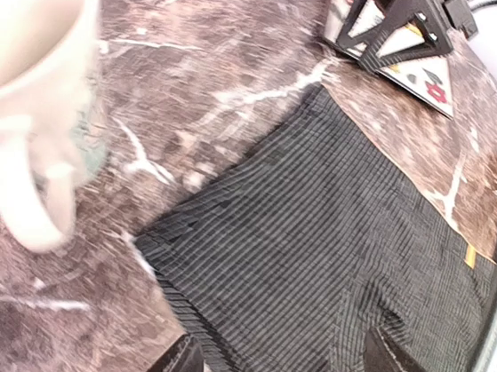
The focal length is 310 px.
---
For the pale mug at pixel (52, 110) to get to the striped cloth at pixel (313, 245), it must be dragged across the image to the right.
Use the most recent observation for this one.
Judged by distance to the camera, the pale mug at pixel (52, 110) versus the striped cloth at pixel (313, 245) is closer.
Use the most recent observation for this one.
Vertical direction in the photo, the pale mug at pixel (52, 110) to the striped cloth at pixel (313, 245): down.
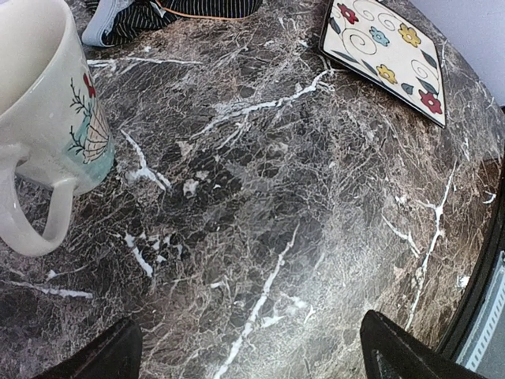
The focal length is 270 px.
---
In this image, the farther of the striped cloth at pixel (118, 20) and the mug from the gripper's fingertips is the striped cloth.
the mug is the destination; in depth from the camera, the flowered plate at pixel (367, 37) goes closer
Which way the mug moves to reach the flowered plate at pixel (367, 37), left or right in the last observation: right.
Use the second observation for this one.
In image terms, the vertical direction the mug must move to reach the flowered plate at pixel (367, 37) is up.
